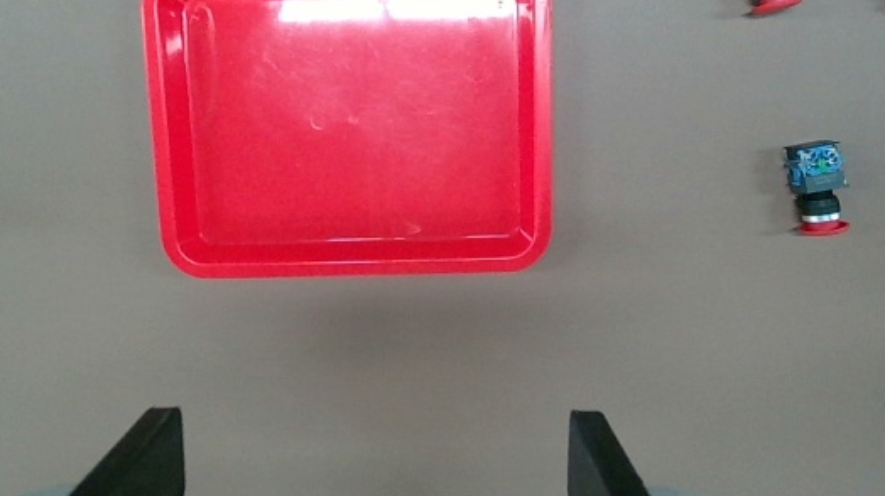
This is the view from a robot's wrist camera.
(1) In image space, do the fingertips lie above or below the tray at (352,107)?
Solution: below
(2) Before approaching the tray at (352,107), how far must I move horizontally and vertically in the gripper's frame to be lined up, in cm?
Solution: left 4.8 cm / up 8.8 cm
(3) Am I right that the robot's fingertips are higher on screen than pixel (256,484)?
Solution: yes
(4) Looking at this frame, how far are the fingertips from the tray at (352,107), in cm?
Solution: 42.5 cm
